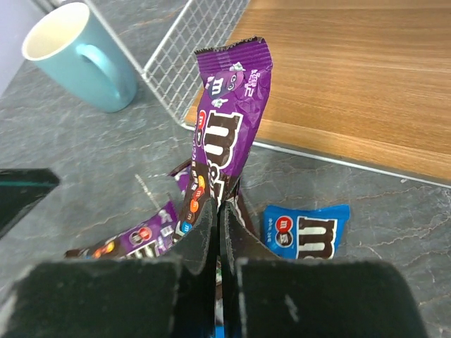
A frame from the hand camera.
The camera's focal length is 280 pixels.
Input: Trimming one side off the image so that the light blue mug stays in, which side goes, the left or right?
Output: right
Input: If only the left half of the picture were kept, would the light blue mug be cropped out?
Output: no
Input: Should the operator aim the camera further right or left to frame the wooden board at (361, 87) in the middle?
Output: right
